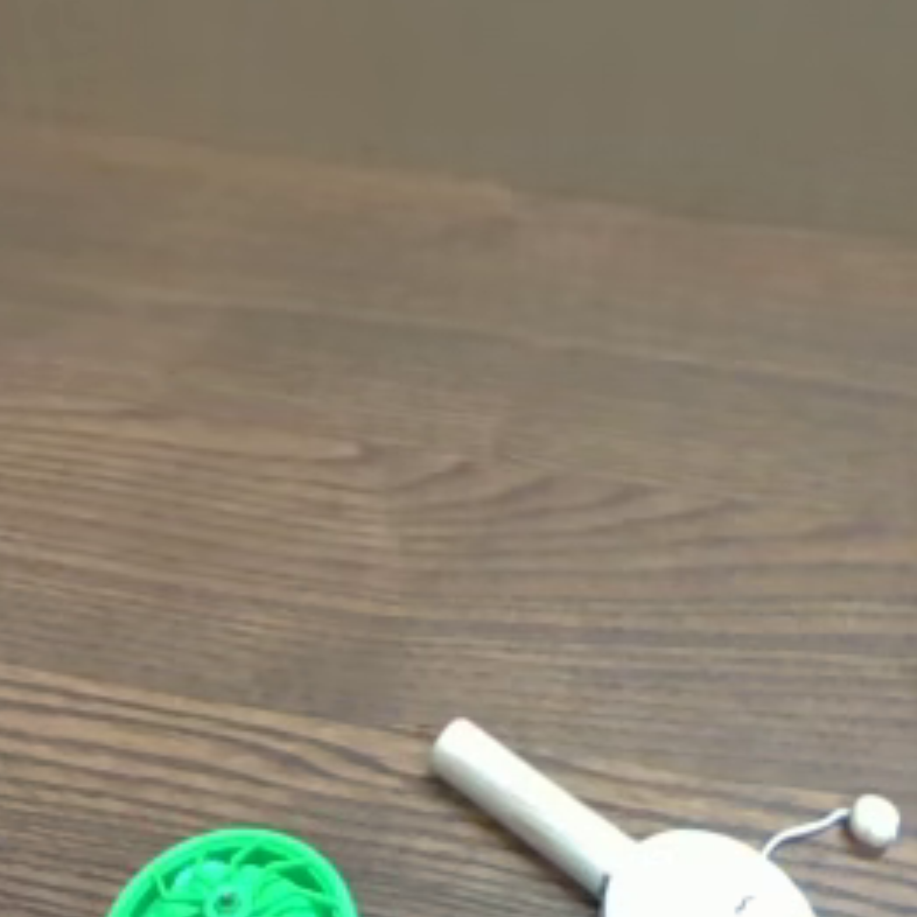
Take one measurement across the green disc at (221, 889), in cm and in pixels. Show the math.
Real size ≈ 4.4 cm
Edge pixels: (127, 889), (344, 889)
Size in pixels = 344 - 127 = 217 px
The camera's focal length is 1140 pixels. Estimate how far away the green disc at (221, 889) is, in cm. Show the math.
Distance = focal length · real size / size in pixels = 1140 · 4.4 / 217 = 23.1 cm
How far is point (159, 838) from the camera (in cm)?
26.7
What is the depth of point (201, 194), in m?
0.57
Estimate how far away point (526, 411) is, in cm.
43.8
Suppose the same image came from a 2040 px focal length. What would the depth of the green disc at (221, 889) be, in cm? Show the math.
Distance = focal length · real size / size in pixels = 2040 · 4.4 / 217 = 41.4 cm
